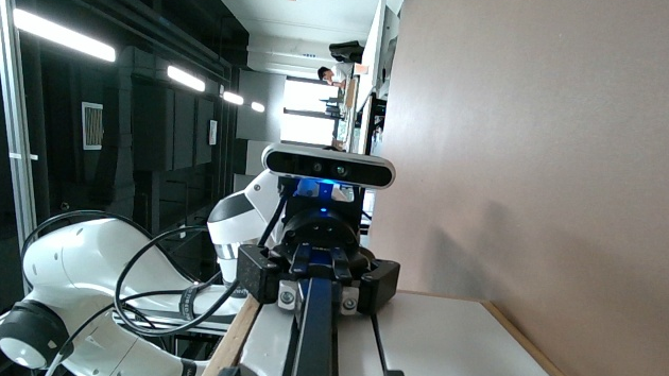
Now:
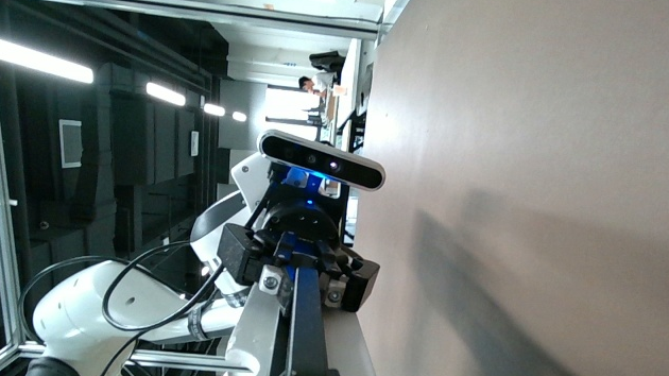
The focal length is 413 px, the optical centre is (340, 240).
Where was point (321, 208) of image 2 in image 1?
moved
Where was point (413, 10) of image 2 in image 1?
out of view
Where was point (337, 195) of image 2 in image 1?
moved
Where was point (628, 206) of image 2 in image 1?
out of view
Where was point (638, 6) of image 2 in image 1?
out of view
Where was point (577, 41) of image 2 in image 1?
out of view
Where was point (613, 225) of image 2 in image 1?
out of view
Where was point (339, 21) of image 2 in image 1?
out of view
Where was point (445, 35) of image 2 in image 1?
out of view
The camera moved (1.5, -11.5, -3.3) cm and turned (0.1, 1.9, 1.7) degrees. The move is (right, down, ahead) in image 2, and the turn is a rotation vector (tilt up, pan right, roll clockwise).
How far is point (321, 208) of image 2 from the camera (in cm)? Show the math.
Match in image 1: it moved, so can't triangulate
Depth ≈ 31.3 cm
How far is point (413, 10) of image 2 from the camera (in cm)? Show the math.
Match in image 1: out of view, so can't triangulate
Depth ≈ 75.9 cm
